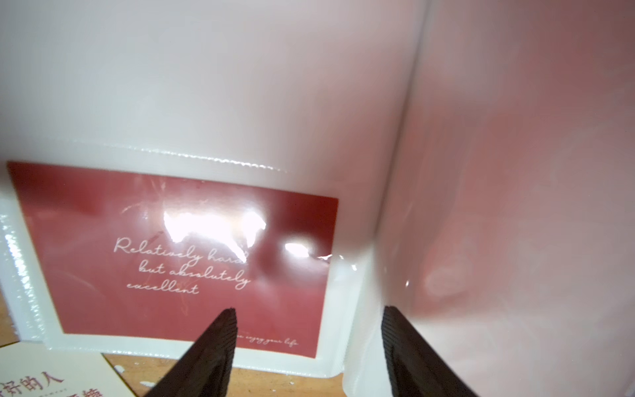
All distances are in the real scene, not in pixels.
### How much distance lies between point <325, 58> and point <190, 306>, point to point?
I get 13.5 cm.

### How do point <302, 159> and point <213, 341> compare, which is closer to the camera?
Point <213, 341>, by the look of it.

### I need the actual distance from point <146, 321> to point <202, 81>, not the on-screen one.
It comes to 12.9 cm.

### Is the camera closer to point <190, 306> than to point <325, 58>? Reply YES or NO.
NO

